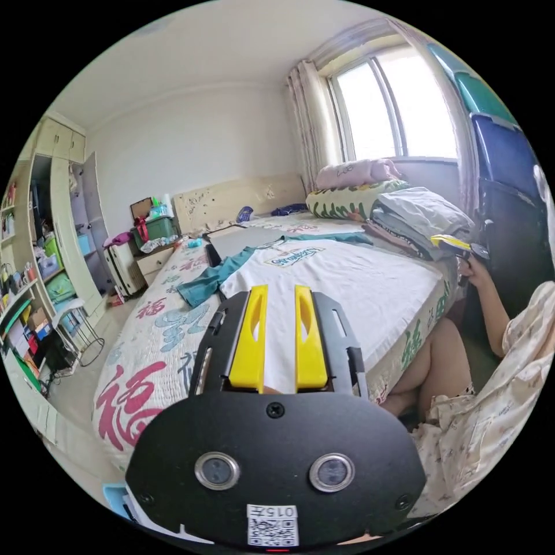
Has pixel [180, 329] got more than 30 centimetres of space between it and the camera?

Yep

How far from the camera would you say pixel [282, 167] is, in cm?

395 centimetres or so.

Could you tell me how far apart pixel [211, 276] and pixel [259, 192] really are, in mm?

Roughly 3778 millimetres in a straight line.

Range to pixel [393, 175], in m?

Estimated at 1.64 metres.

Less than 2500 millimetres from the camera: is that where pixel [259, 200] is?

Nope

